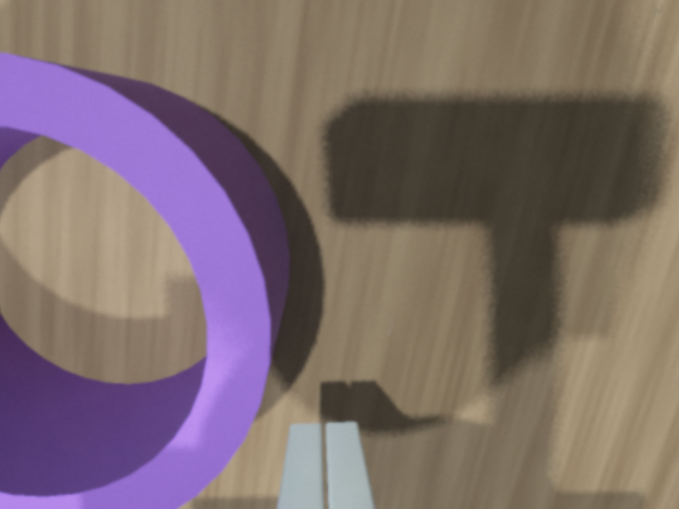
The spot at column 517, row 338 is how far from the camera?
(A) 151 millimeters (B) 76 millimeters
A

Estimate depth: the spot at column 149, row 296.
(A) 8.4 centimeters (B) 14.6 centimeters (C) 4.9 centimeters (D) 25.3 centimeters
B

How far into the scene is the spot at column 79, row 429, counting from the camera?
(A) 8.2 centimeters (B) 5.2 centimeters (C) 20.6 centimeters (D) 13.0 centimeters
D

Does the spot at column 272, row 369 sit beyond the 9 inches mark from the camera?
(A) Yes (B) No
B

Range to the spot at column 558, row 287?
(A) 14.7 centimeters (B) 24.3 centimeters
A

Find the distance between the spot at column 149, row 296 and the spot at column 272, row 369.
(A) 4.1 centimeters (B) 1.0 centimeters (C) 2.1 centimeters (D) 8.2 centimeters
A

